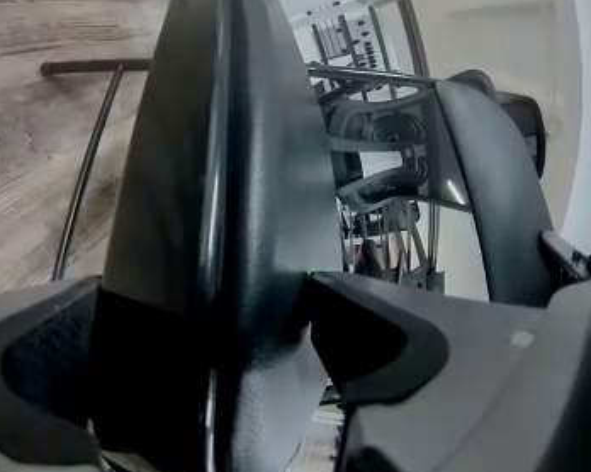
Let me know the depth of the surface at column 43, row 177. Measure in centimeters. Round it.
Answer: 28
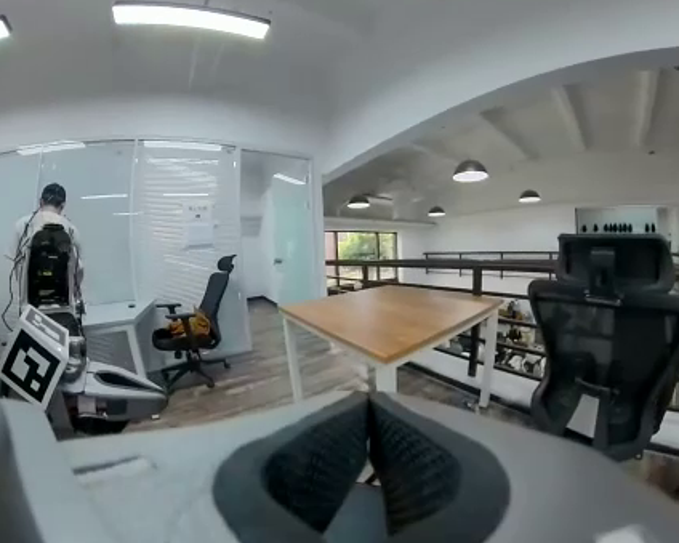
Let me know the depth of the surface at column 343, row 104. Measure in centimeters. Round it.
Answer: 278
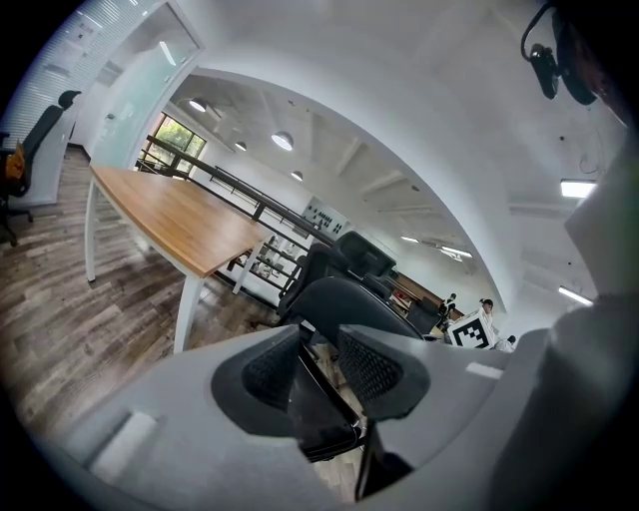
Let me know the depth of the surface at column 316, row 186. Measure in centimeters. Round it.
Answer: 597
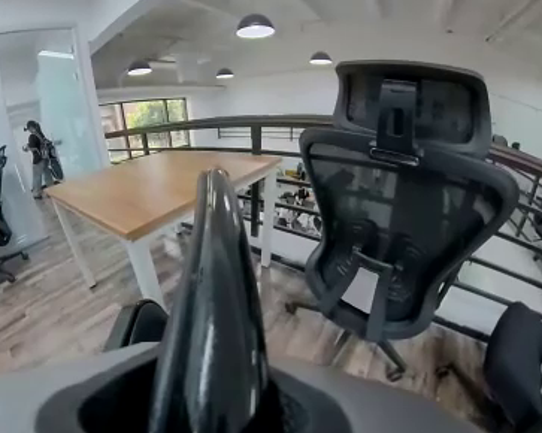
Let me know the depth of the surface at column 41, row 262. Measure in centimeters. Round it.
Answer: 133
